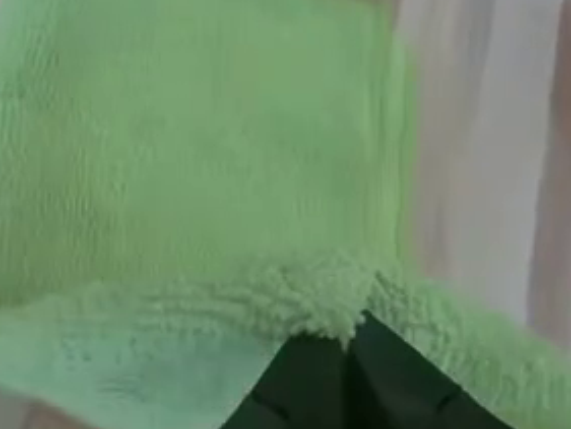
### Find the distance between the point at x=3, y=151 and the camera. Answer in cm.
It's roughly 18.4 cm from the lens.

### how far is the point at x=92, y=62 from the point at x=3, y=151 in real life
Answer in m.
Roughly 0.042 m in a straight line.

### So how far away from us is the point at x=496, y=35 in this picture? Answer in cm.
The depth is 32.0 cm.

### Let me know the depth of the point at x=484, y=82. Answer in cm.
Around 30.6 cm.

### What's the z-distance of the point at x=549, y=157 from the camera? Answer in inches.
Roughly 12.5 in.

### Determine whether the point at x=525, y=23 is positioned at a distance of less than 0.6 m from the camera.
yes

